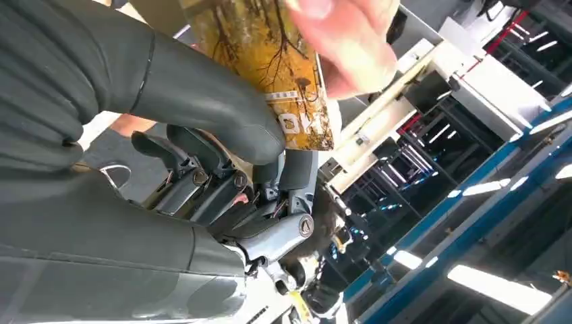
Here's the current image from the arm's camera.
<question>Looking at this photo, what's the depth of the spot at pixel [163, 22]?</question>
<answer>About 32.1 cm</answer>
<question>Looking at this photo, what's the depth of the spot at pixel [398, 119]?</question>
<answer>About 294.0 cm</answer>
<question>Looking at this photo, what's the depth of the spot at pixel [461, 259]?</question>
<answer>About 366.9 cm</answer>
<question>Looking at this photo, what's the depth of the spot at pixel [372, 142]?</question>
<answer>About 298.4 cm</answer>
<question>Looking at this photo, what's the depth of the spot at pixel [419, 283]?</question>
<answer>About 368.9 cm</answer>
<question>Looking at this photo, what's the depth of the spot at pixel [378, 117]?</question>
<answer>About 299.8 cm</answer>
